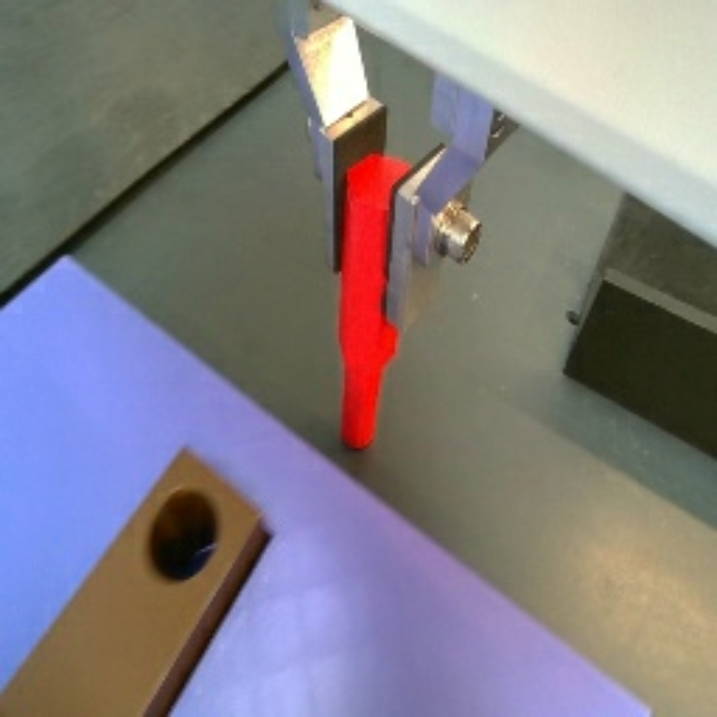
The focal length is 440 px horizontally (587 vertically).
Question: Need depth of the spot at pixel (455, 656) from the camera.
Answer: Roughly 10.9 centimetres from the viewpoint.

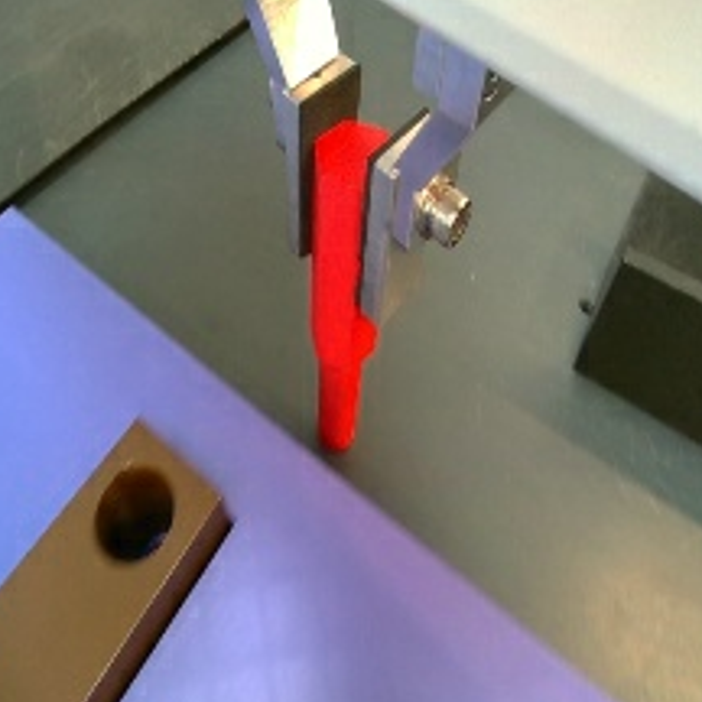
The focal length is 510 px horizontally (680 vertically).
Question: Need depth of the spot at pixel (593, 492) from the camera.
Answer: Roughly 19.8 centimetres from the viewpoint.

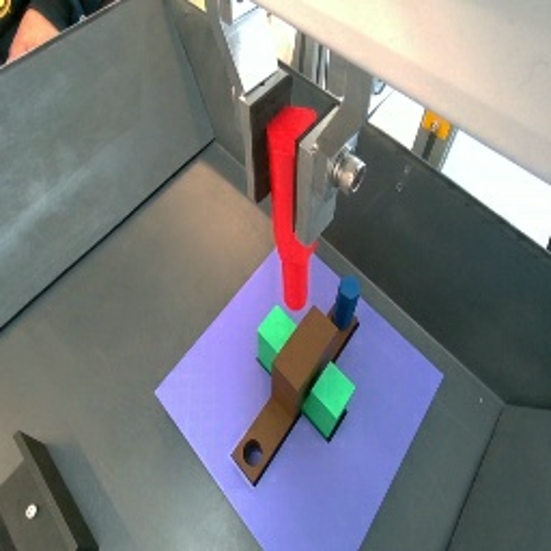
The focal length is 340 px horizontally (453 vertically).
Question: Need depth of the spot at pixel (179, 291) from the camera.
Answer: Roughly 47.8 centimetres from the viewpoint.

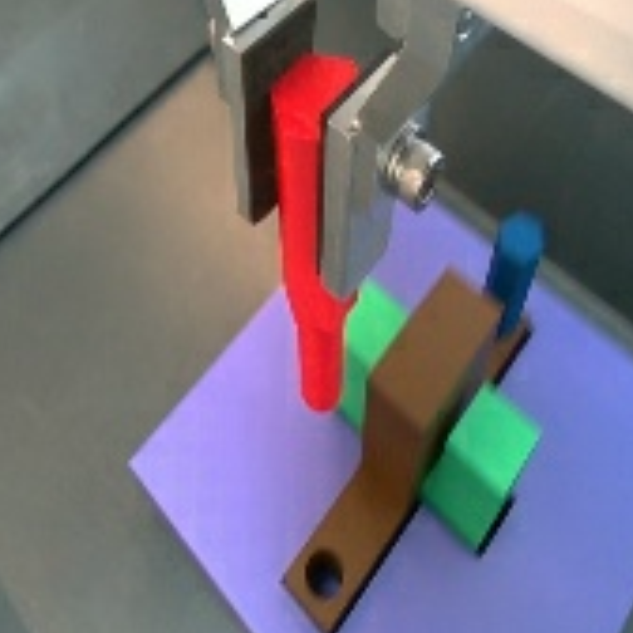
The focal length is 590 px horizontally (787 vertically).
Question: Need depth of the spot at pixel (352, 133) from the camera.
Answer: Roughly 11.6 centimetres from the viewpoint.

